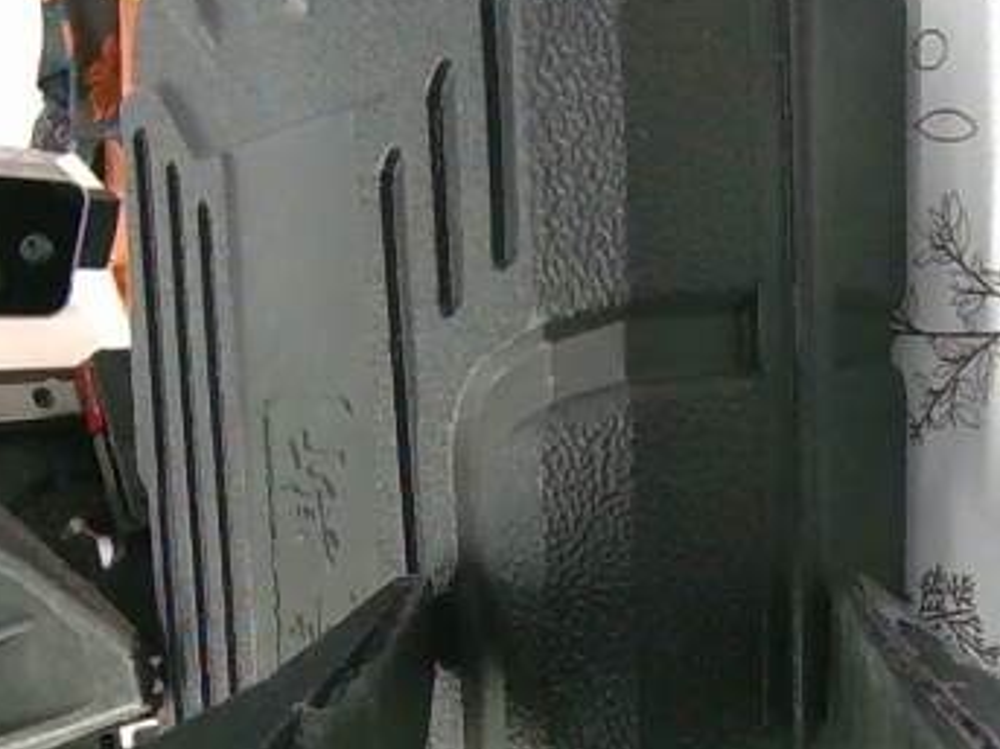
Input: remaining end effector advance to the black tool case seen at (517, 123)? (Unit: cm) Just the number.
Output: 3.1
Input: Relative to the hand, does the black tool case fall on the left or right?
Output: left
